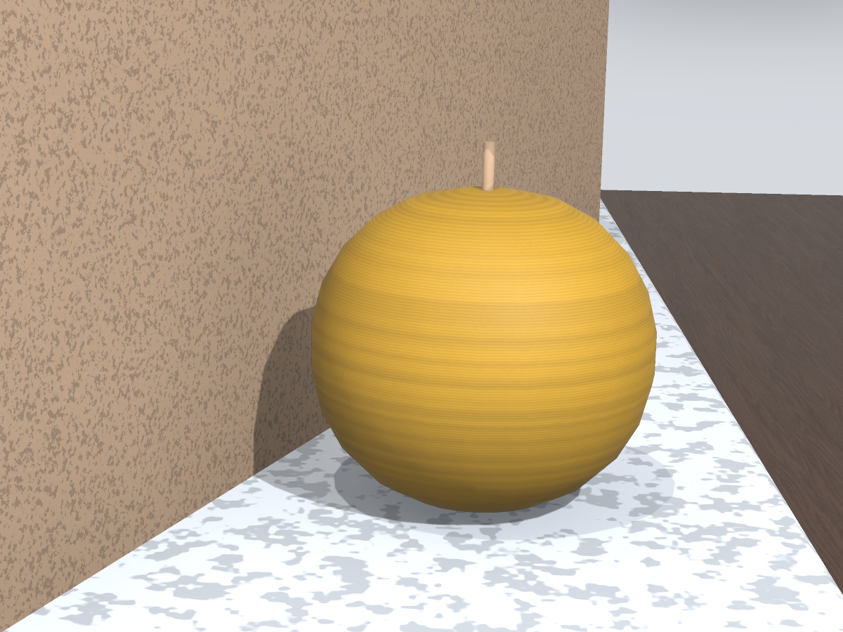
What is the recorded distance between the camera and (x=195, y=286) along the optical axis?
371 millimetres

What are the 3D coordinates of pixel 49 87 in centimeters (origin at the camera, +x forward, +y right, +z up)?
(31.3, -6.5, 4.0)

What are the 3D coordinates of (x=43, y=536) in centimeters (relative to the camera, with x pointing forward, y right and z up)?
(32.6, -6.9, -4.0)

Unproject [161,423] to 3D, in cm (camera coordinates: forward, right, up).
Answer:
(36.4, -5.3, -2.2)

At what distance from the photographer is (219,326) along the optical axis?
1.258ft

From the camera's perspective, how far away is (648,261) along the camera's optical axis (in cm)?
410.7

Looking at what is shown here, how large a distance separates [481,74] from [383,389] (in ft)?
0.62

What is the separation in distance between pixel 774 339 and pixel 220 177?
3082 mm

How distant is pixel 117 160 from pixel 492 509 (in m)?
0.11

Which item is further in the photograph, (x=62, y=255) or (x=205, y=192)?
(x=205, y=192)

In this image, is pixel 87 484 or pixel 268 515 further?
pixel 268 515

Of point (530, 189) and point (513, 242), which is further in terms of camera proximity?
point (530, 189)

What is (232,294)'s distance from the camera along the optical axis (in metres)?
0.39

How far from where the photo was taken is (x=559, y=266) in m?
0.36

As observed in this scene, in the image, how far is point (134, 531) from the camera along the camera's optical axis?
35.8cm

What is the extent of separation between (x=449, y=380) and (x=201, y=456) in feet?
0.21

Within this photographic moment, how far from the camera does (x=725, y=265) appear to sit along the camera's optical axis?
4.08m

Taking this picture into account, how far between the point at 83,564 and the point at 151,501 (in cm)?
2.6

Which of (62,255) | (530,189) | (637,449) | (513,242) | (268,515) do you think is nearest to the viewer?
(62,255)

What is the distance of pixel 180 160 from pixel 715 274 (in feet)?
12.10

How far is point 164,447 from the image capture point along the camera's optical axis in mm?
366

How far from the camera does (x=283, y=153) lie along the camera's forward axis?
1.326ft

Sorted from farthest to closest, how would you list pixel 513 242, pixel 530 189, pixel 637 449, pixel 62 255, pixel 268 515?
pixel 530 189
pixel 637 449
pixel 268 515
pixel 513 242
pixel 62 255
